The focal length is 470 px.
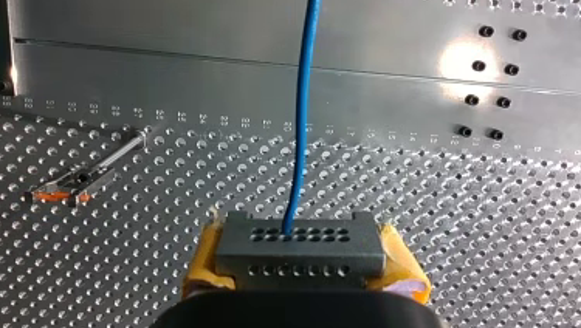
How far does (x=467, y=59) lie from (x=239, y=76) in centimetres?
20.6

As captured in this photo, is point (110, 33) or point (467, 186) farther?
point (467, 186)

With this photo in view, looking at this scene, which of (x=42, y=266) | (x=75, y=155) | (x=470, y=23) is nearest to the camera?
(x=470, y=23)

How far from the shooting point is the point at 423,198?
46.3 cm

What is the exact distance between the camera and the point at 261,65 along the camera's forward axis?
425 mm

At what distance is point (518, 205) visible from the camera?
46.4cm

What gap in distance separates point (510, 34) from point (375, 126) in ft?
0.463

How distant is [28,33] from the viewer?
0.417 metres

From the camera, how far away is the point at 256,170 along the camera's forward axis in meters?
0.453

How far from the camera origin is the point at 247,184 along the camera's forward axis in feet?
1.500

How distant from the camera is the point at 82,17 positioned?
1.356 feet

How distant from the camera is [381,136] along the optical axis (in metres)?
0.444

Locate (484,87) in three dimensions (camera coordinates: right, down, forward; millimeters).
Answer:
(178, -70, 430)

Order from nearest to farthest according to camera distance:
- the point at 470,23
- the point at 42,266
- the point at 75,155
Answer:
the point at 470,23 < the point at 75,155 < the point at 42,266

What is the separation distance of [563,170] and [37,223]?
0.520 meters

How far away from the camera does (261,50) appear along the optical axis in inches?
16.56

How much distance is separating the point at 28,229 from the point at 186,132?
19.2 cm

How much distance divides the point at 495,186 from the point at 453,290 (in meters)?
0.120

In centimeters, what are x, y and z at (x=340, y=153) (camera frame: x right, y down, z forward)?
(4.8, -1.0, 44.8)

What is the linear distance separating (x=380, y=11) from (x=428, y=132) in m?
0.120

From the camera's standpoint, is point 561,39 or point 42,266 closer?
point 561,39

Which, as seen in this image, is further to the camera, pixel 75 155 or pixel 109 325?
pixel 109 325

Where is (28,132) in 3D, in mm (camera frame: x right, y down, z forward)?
(-245, -30, 442)
